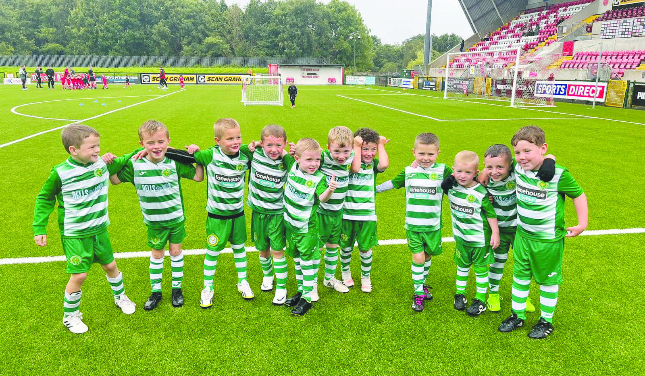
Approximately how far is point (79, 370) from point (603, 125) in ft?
60.6

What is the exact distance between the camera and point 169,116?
17.8 meters

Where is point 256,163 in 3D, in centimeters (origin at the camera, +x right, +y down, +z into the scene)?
(-64, -24, 386)

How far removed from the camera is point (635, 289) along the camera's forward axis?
13.8 ft

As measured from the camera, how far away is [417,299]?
3.87 m

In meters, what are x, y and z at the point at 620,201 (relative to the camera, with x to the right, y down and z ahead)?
(5.19, 0.24, 7.01)

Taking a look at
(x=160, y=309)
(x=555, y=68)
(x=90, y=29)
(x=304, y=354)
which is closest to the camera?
(x=304, y=354)

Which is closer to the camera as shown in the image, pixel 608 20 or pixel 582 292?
pixel 582 292

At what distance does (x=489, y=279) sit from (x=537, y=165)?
126 cm

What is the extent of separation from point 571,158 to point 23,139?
50.0 ft

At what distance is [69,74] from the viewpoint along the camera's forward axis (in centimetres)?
3969

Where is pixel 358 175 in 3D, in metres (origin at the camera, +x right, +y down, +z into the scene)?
(0.35, -0.12, 3.93)

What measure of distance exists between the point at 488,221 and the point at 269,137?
212cm

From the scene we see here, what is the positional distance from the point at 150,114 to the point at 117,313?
53.8 ft

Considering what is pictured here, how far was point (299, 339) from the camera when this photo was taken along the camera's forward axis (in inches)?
134

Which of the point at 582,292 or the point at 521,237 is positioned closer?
the point at 521,237

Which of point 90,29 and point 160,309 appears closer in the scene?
point 160,309

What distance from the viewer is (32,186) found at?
24.9 feet

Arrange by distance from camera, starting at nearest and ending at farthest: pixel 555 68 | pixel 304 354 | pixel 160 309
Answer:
1. pixel 304 354
2. pixel 160 309
3. pixel 555 68

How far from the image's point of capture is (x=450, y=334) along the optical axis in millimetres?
3471

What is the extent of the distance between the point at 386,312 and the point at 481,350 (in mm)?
882

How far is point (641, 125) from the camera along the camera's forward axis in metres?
15.9

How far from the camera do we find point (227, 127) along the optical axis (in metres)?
3.68
